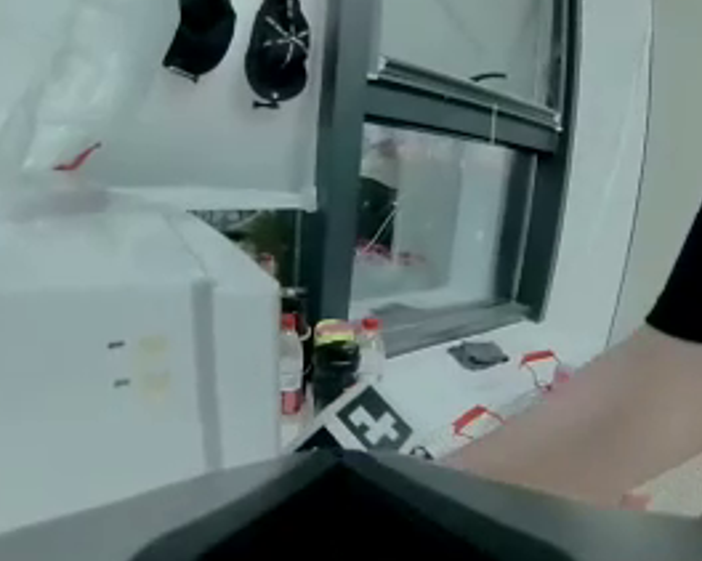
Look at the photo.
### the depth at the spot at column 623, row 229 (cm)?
~113.4 centimeters.

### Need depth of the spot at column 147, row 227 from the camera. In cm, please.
~17.0 centimeters.

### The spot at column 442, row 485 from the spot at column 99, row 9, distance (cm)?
~20.8 centimeters.

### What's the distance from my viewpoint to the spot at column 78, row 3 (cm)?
~11.7 centimeters.

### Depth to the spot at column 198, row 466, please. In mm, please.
~136 millimeters.

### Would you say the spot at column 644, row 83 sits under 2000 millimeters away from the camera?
Yes.

